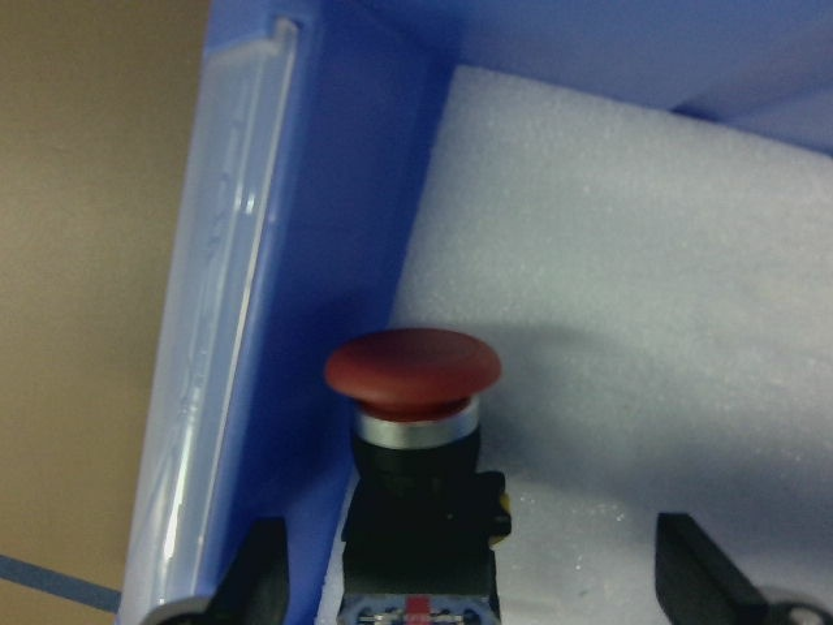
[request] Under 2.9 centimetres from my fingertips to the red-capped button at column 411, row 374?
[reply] no
